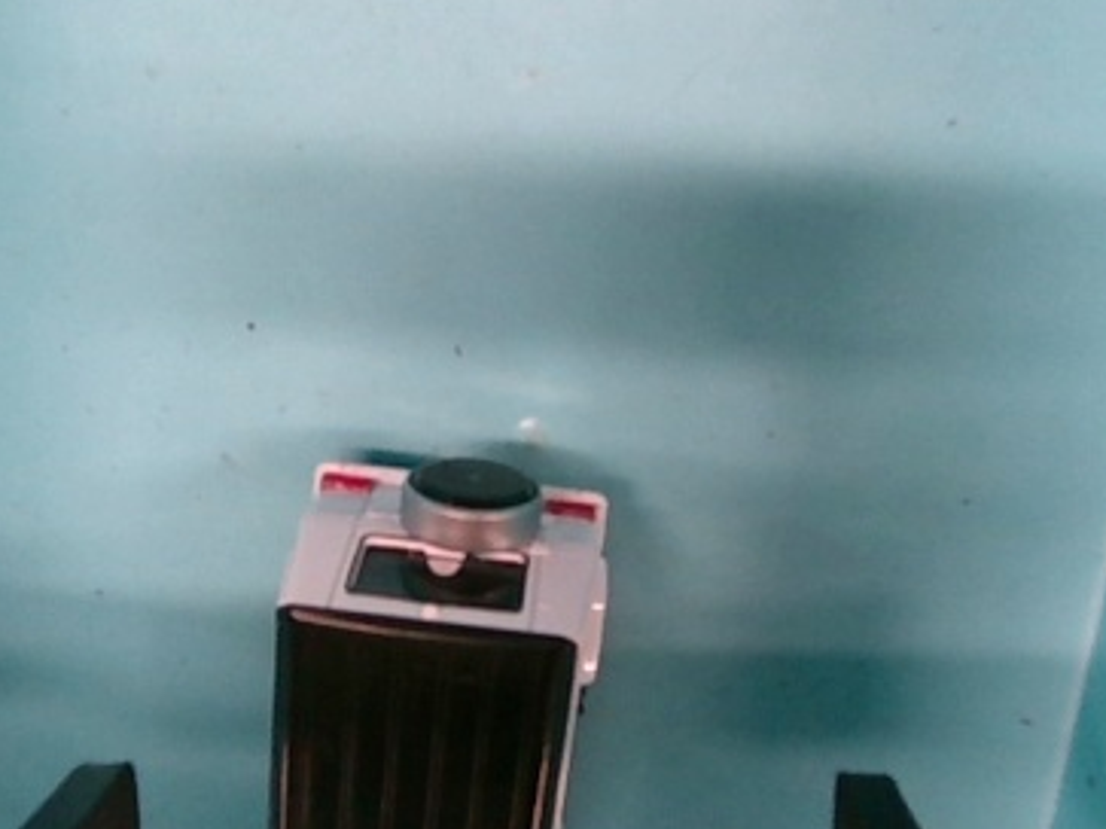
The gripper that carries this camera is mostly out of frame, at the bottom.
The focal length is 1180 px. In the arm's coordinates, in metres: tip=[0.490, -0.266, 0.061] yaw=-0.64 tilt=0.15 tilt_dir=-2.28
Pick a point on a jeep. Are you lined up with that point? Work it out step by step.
Jeep: pixel (431, 769)
Going straight down, the gripper lands at: (500, 767)
Error right in the picture: about -0.011 m
Error up in the picture: about -0.001 m
Picture right, in the arm's axes = (cos(yaw), sin(yaw)) = (cos(-0.64), sin(-0.64)) = (0.802, -0.597)
Picture up, in the arm's axes = (-sin(yaw), cos(yaw)) = (0.597, 0.802)
Move = error right * picture right + error up * picture up = -0.011 * (0.802, -0.597) + (-0.001) * (0.597, 0.802) = (-0.009, 0.006) m
Target = tip + move = (0.490, -0.266) + (-0.009, 0.006) = (0.481, -0.260) m
Distance to move = sqrt((-0.009)^2 + 0.006^2) = 0.011 m
Lined up (within 0.02 m)? 0.011 < 0.02, so yes
